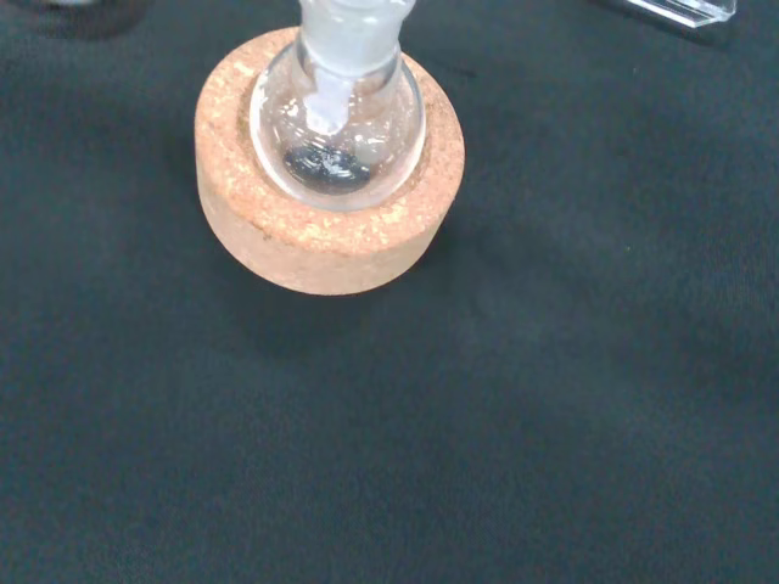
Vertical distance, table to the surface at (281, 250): 2.2 cm
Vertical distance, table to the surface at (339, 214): 3.0 cm
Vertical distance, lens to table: 20.7 cm
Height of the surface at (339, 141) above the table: 4.1 cm
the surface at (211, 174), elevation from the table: 2.8 cm
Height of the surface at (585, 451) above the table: 0.0 cm
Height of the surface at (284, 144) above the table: 3.6 cm
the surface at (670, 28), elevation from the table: 0.0 cm
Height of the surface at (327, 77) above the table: 5.8 cm
